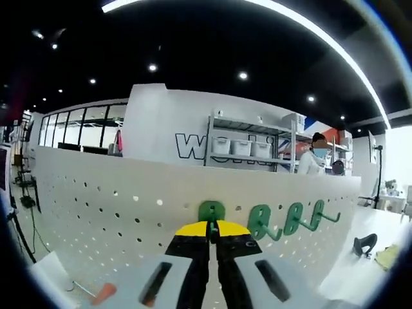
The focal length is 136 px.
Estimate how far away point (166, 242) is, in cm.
11.9
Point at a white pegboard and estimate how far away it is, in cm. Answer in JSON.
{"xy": [116, 206], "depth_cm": 11.5}
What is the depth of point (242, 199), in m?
0.127
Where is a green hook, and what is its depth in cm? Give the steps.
Location: (211, 210)
Edge pixels: (198, 211), (225, 211)
Apparent span = 225 - 198 = 27 px
Actual span ~ 2.5 cm
Distance = focal length * actual span / apparent span = 136 * 2.5 / 27 = 12.6 cm
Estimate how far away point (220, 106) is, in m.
2.607
